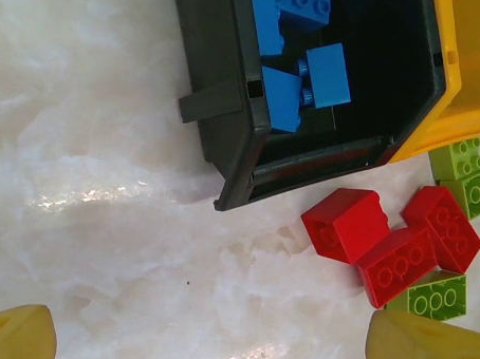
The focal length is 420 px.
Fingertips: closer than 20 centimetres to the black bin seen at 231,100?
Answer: Yes
